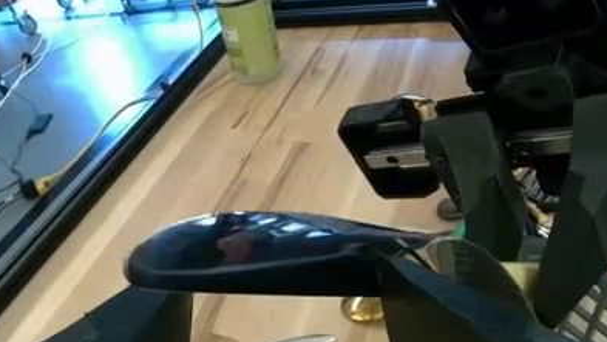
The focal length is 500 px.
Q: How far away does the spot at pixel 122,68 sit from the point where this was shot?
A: 276.2 centimeters.
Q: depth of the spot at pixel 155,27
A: 318.3 centimeters.
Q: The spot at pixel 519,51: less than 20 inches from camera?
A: Yes.
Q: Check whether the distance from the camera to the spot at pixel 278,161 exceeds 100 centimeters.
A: No.
